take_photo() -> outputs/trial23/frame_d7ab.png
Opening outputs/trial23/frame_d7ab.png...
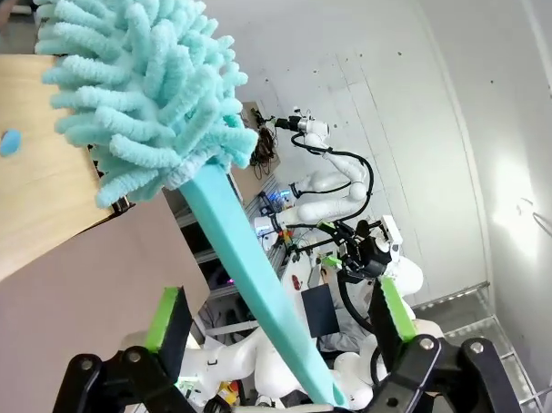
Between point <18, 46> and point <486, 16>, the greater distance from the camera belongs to point <486, 16>.
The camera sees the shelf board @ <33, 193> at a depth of 0.23 metres.
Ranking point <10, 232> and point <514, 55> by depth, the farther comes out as point <514, 55>.
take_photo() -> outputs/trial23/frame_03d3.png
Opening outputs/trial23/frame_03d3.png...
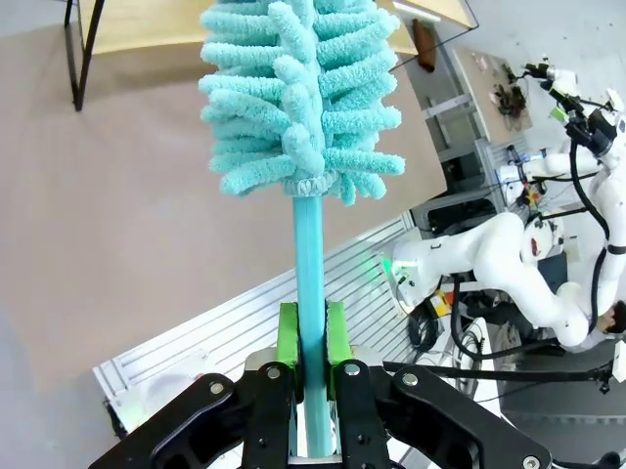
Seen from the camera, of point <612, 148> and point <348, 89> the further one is point <612, 148>.
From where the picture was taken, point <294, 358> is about 0.12 metres away.
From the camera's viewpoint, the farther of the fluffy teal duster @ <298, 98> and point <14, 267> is point <14, 267>.
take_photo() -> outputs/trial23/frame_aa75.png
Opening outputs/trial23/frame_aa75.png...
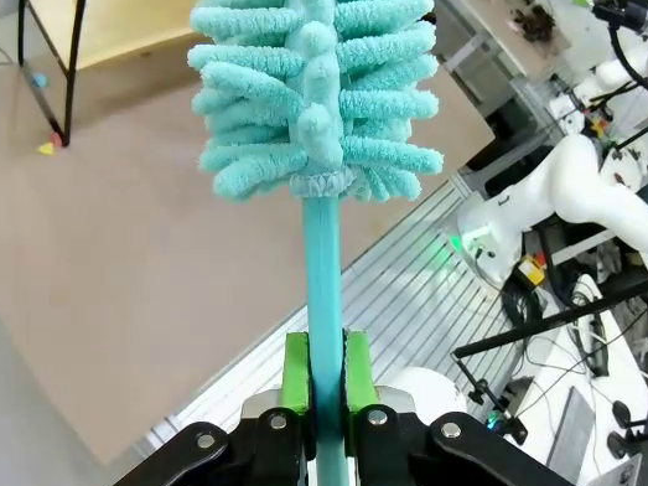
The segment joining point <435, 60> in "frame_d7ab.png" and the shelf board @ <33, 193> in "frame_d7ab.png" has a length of 3.51 metres.
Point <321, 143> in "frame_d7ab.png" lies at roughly 1.83 metres from the camera.
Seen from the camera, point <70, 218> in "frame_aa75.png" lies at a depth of 0.55 metres.
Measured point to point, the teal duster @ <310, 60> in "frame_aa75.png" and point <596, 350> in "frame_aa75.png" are 1.33 metres apart.
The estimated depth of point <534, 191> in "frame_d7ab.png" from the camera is 1.85 metres.
